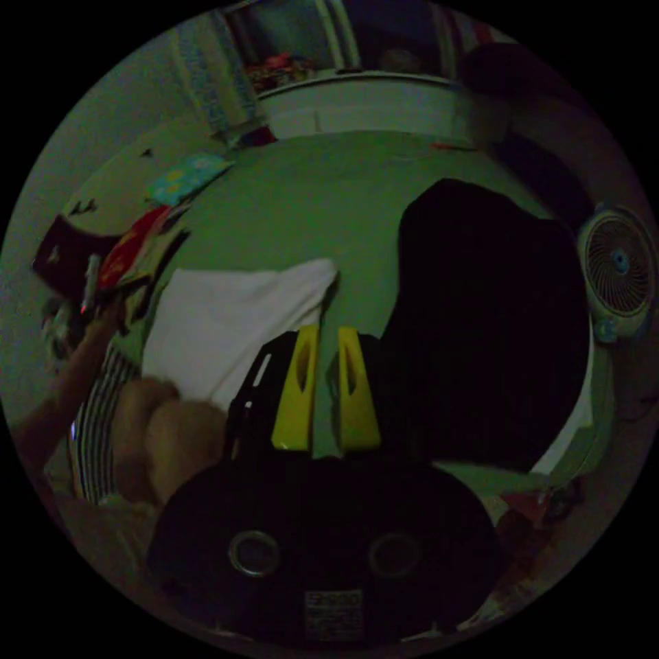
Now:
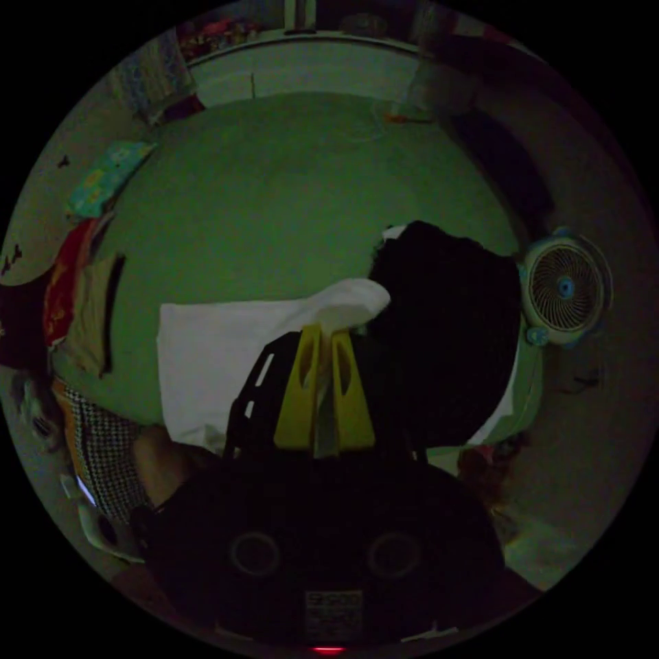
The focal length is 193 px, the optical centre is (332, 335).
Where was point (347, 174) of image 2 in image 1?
[394, 177]
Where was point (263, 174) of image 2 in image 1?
[320, 178]
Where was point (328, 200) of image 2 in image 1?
[375, 191]
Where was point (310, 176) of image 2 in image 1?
[361, 178]
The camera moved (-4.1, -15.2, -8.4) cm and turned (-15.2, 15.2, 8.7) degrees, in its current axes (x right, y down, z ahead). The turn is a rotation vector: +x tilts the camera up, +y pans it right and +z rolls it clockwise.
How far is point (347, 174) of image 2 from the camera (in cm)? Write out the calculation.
In image 1: (394, 177)
Lens distortion: too large to triangulate
Depth by eye ≈ 40.5 cm
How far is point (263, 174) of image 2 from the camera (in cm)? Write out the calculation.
In image 1: (320, 178)
Lens distortion: too large to triangulate
Depth by eye ≈ 39.9 cm
